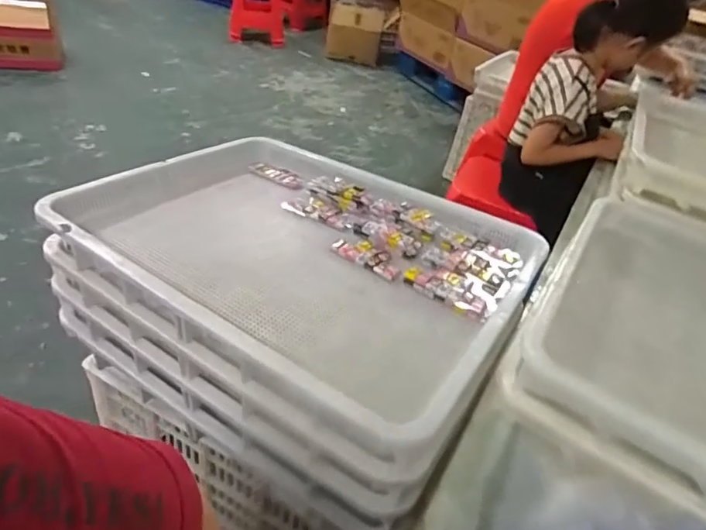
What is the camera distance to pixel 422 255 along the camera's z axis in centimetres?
78.9

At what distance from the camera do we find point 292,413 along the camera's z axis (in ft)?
1.89

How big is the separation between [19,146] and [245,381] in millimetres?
2491

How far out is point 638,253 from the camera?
819 mm

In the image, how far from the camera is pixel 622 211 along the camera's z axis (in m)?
0.87

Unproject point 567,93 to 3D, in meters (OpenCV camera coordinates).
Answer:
(0.554, -0.442, 1.297)

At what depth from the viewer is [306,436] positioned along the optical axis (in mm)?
586

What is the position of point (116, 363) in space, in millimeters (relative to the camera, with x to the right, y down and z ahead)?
(-365, 153, 777)

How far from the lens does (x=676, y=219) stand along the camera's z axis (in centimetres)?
85.5

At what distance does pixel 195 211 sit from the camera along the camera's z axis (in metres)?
0.85

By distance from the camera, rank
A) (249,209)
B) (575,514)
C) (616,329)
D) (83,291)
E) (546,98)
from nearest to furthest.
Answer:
(575,514)
(616,329)
(83,291)
(249,209)
(546,98)

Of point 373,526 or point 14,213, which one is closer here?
point 373,526

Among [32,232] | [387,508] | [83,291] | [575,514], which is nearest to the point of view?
[575,514]

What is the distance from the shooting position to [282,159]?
1.06m

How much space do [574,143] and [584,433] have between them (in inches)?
41.87

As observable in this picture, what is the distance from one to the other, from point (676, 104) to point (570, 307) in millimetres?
790

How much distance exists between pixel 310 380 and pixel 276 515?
0.46 metres

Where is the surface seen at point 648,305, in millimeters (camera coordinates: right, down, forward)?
(430, 59, 732)

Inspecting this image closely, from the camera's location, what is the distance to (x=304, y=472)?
0.62 meters

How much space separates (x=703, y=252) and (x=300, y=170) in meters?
0.74

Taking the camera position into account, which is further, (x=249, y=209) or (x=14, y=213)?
(x=14, y=213)

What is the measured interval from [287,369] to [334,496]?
0.601ft
